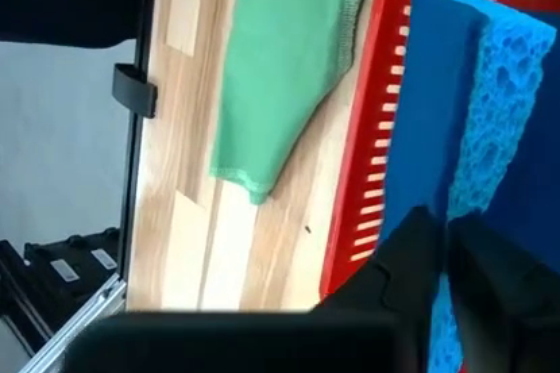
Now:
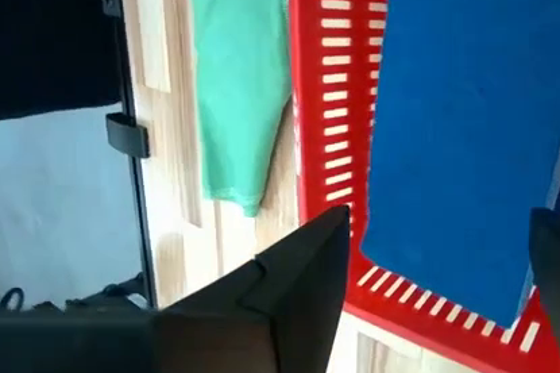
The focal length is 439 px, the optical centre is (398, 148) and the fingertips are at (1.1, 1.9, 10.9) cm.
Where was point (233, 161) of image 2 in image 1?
[250, 143]
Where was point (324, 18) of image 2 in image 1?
[402, 24]
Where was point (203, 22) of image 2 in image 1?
out of view
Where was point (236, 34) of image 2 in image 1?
[283, 14]
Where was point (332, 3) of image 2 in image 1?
[412, 10]
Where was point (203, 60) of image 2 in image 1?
[238, 32]
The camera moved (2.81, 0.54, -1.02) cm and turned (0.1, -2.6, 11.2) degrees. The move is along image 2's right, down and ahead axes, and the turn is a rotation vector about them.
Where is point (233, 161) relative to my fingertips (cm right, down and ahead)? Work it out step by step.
Same point in image 1: (250, 143)
Lens distortion: small
With the camera's turn undone = (250, 143) rotated by (-0.1, 2.6, -11.2) degrees = (274, 170)
Shift in x = 274 - 233 = 41 px
Pixels from centre = 274 - 398 = -124 px
Depth = (focal length * move right - pixels from centre * move ahead) / shift = (439 * 2.81 - (-124) * (-1.02)) / 41 = (1233.59 - 126.48) / 41 = 1107.11 / 41 = 27.0 cm
Right of the camera = (x - centre x) * depth / focal length = (233 - 398) * 27.0 / 439 = -10.1 cm
Down from the camera = (y - centre y) * depth / focal length = (161 - 148) * 27.0 / 439 = 0.8 cm
Offset = (right, down, depth) - fingertips = (-10.1, 0.8, 27.0) - (1.1, 1.9, 10.9) = (-11.2, -1.1, 16.1) cm
If I closed now, would that point be between the fingertips? no
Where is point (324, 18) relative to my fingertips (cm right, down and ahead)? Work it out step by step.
Same point in image 1: (402, 24)
Lens distortion: small
With the camera's turn undone = (402, 24) rotated by (-0.1, 2.6, -11.2) degrees = (398, 24)
Shift in x = 398 - 324 = 74 px
Pixels from centre = 398 - 398 = 0 px
Depth = (focal length * move right - pixels from centre * move ahead) / shift = (439 * 2.81 - 0 * (-1.02)) / 74 = (1233.59 - 0) / 74 = 1233.59 / 74 = 16.7 cm
Right of the camera = (x - centre x) * depth / focal length = (324 - 398) * 16.7 / 439 = -2.8 cm
Down from the camera = (y - centre y) * depth / focal length = (18 - 148) * 16.7 / 439 = -4.9 cm
Offset = (right, down, depth) - fingertips = (-2.8, -4.9, 16.7) - (1.1, 1.9, 10.9) = (-3.9, -6.8, 5.8) cm
If I closed now, would that point be between the fingertips? no
